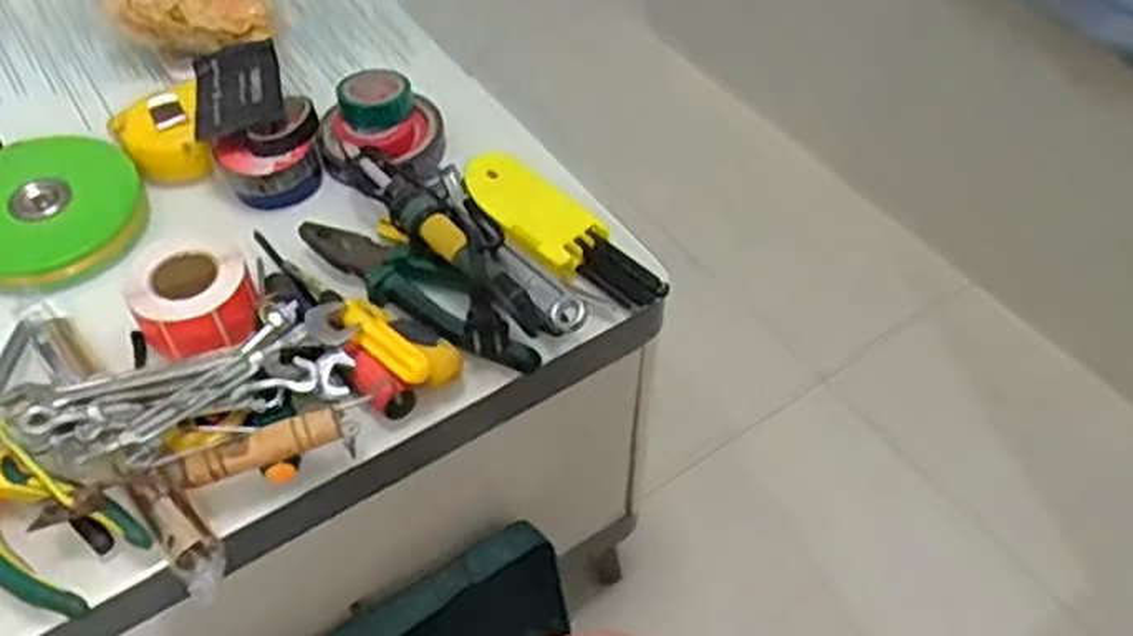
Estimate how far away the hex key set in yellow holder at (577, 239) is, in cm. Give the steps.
Opposite edges: (467, 163), (652, 303)
True size across the view ≈ 15.7 cm
Size in the image = √((652 − 467)² + (303 − 163)²) = 232 px
Focal length ≈ 960 px
Distance = focal length × true size / size in the image = 960 × 15.7 / 232 = 65.0 cm
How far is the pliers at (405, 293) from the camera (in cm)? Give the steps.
Opposite edges: (298, 229), (539, 355)
True size across the view ≈ 17.3 cm
Size in the image = √((539 − 298)² + (355 − 229)²) = 272 px
Distance = focal length × true size / size in the image = 960 × 17.3 / 272 = 61.1 cm
